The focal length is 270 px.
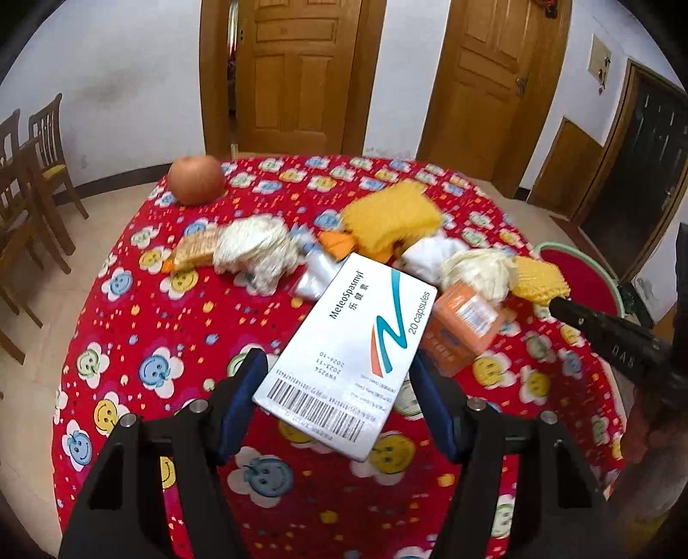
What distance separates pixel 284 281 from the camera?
219 millimetres

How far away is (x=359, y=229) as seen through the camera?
223 millimetres

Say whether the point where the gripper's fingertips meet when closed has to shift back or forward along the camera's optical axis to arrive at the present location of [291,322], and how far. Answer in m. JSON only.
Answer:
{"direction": "forward", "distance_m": 0.064}

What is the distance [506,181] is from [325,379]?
231.1cm

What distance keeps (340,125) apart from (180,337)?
1708 mm

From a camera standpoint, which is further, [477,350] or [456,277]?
[456,277]

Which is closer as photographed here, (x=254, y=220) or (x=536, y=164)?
(x=254, y=220)

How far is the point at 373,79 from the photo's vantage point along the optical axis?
1123mm

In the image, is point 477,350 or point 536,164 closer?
point 477,350

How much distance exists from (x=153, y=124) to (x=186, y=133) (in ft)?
0.844

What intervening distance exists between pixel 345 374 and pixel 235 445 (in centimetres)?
4.9

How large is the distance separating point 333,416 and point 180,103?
5.662 ft

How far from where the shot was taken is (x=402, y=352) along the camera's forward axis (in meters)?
0.103

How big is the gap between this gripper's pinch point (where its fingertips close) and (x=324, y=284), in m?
0.073

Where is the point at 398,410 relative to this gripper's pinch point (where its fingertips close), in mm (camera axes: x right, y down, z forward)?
(37, 46, 23)

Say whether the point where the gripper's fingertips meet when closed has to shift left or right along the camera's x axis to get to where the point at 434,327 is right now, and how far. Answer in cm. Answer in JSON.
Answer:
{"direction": "right", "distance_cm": 5.8}

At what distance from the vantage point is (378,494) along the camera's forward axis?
11.6 centimetres

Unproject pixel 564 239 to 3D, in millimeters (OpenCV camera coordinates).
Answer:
(1807, -363, 1545)

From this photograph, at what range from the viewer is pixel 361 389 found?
9.4 centimetres

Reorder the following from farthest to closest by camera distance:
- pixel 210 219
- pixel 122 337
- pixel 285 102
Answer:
pixel 285 102 → pixel 210 219 → pixel 122 337

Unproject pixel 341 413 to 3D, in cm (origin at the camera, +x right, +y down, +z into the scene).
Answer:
(0.0, 4.7, 8.8)

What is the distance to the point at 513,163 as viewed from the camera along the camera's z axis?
1620mm

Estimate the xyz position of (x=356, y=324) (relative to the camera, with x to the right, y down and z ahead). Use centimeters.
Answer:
(0.7, 1.7, 11.1)

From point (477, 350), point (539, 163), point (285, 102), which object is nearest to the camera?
point (477, 350)

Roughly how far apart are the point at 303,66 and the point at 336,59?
20.7cm

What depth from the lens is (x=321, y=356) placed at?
0.331 ft

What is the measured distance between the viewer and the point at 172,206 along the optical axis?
28.1cm
